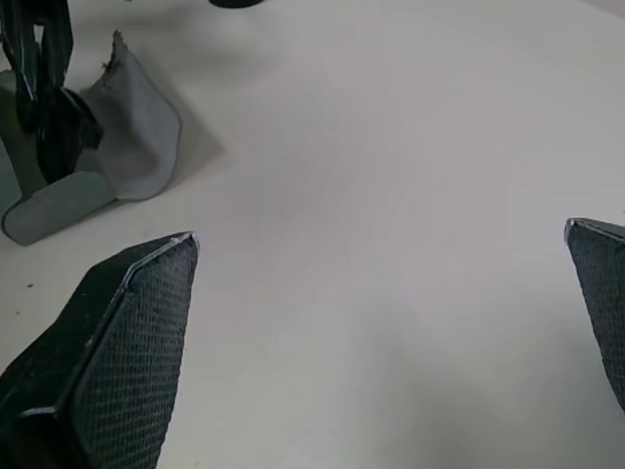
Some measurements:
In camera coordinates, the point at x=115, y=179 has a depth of 33.0 centimetres.
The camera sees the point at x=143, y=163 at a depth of 34.1 centimetres.
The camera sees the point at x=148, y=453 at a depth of 7.5 centimetres.
